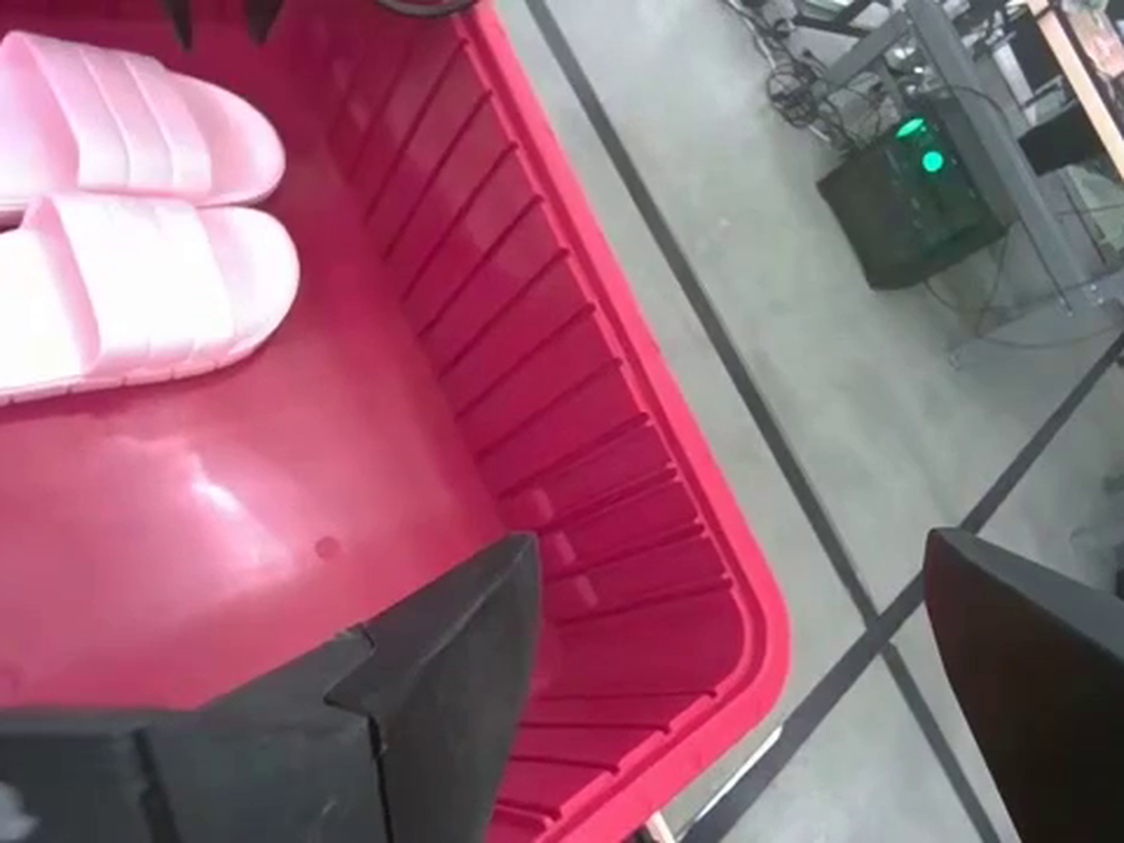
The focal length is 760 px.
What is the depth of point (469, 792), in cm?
7.9
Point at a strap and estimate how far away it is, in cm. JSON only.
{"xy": [141, 148], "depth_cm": 42.8}
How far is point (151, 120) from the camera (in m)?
0.44
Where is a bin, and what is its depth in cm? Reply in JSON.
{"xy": [162, 528], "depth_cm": 42.2}
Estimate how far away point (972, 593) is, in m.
0.09
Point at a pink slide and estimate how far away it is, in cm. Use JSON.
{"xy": [132, 291], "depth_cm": 39.9}
